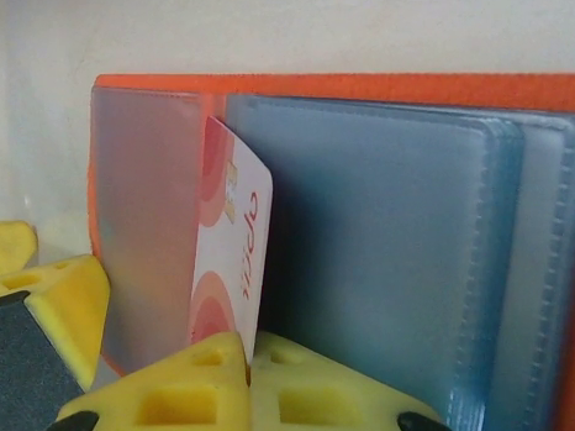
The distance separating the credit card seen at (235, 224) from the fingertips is 1.1 inches.
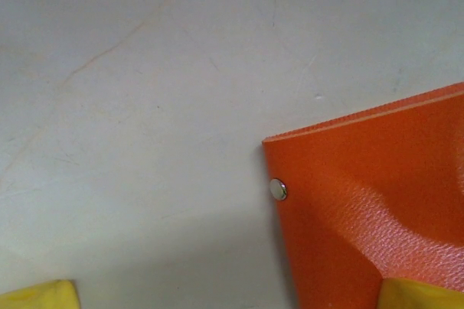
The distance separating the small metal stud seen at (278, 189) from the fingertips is 1.5 inches.
